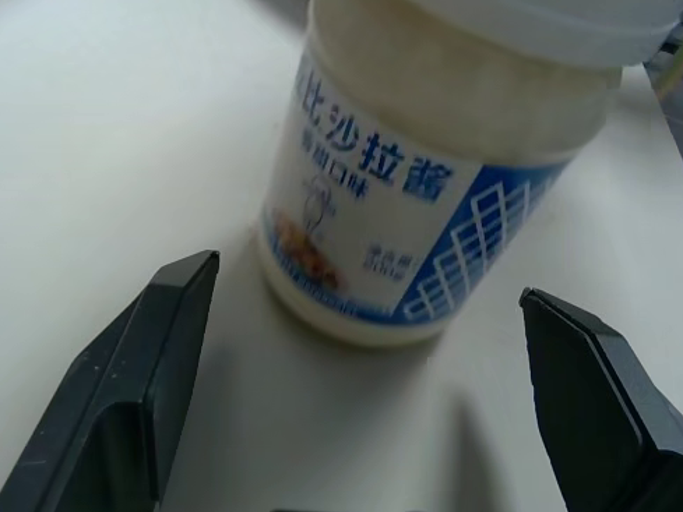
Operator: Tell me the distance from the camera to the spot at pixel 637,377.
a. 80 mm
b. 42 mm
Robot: a
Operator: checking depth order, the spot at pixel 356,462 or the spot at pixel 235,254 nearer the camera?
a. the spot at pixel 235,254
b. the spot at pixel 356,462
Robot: b
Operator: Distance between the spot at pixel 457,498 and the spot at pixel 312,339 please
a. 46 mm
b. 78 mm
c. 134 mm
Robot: a
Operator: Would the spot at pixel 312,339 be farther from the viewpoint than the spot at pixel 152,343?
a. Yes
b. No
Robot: a
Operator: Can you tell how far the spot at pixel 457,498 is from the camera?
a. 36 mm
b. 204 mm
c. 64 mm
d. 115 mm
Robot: d
